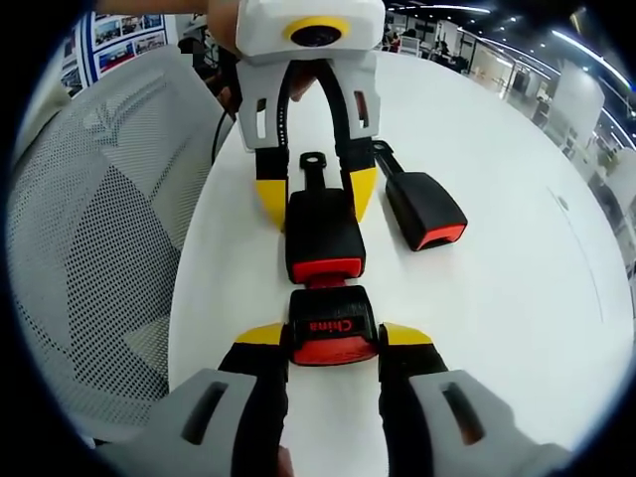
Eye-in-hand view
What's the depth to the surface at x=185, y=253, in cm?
Around 16.7 centimeters

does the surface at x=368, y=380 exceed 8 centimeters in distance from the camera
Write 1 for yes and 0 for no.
1

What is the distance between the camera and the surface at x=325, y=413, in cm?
Around 10.2 centimeters

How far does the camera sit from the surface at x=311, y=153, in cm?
Around 23.3 centimeters

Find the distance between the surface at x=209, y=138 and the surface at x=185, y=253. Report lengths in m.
Around 0.186 meters

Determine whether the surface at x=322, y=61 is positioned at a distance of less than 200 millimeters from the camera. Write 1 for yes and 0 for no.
1

